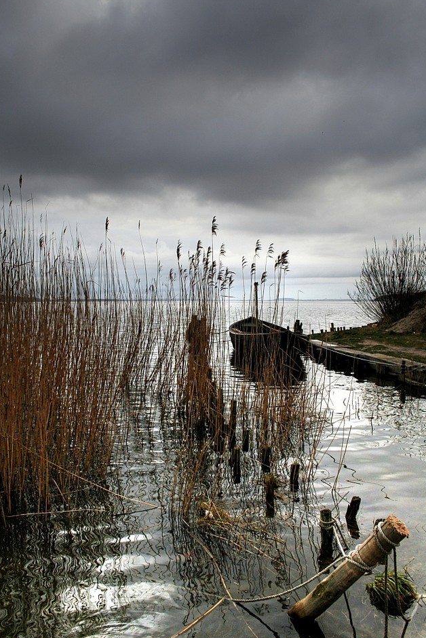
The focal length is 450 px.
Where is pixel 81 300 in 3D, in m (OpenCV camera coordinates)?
(-1.11, -0.16, 3.83)

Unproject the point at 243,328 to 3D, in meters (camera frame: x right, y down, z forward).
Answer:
(0.78, 0.24, 11.79)

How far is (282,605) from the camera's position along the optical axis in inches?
95.4

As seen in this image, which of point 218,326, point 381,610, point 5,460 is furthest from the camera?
point 218,326

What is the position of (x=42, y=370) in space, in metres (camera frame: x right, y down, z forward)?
(-1.21, 0.37, 3.22)

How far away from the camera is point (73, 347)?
3686 mm

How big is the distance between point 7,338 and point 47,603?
1700mm

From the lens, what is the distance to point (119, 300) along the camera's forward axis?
542cm

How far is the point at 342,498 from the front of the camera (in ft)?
11.6

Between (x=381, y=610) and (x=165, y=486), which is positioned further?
(x=165, y=486)

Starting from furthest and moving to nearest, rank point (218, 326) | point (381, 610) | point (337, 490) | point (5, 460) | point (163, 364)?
1. point (163, 364)
2. point (218, 326)
3. point (337, 490)
4. point (5, 460)
5. point (381, 610)

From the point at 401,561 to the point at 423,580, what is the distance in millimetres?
220

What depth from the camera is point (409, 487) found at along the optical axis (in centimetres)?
396

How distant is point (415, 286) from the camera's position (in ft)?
57.3

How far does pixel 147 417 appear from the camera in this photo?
20.4 ft

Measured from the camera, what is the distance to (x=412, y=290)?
17.5 m

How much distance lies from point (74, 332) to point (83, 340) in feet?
0.33

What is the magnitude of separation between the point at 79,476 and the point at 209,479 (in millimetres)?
1199

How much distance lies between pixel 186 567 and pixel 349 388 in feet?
22.3

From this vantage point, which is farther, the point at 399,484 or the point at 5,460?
the point at 399,484

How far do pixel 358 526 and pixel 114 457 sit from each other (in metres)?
2.47

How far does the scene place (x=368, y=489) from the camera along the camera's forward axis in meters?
3.93
